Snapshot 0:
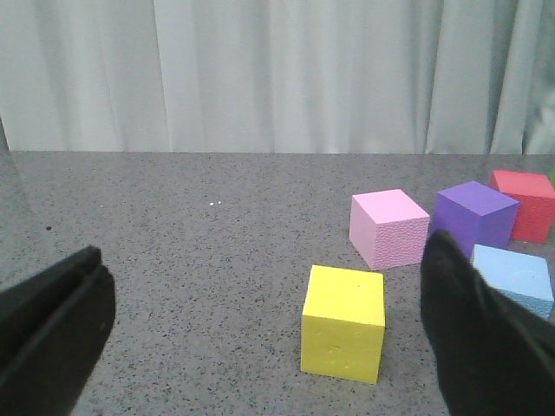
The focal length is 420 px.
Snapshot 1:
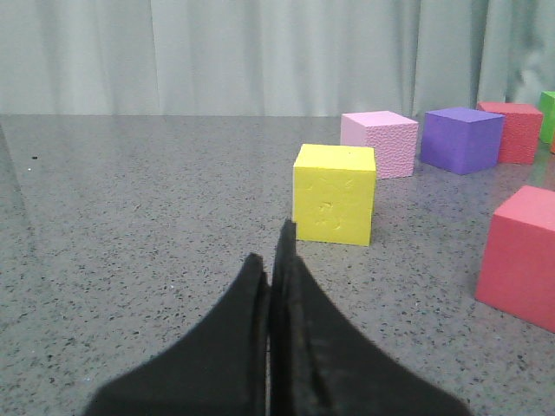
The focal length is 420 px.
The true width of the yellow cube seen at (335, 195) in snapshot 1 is 6.0 cm.
